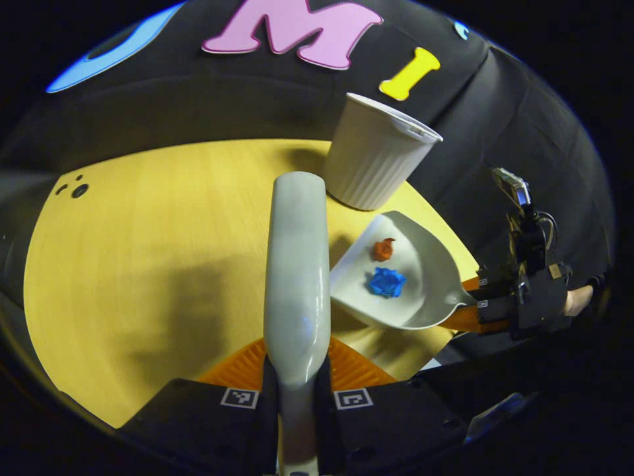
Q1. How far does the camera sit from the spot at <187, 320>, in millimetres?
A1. approximately 182 mm

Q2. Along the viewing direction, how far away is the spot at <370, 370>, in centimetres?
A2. approximately 8.8 cm

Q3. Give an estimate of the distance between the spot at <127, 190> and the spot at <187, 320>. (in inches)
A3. approximately 11.2 in

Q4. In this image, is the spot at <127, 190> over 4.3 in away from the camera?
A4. yes

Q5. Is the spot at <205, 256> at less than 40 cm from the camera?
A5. yes

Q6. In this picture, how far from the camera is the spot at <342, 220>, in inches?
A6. approximately 14.1 in

